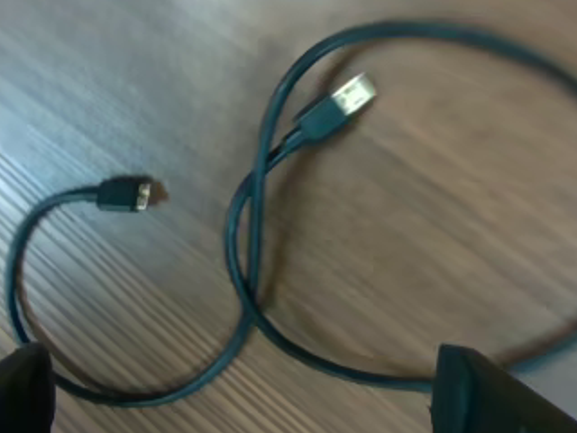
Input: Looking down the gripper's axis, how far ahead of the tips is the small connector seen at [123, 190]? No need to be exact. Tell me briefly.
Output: Approximately 7 inches.
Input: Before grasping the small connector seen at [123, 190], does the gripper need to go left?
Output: yes
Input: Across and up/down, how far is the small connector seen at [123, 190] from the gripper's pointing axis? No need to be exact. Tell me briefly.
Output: You'd move 2 inches to the left and 2 inches down.
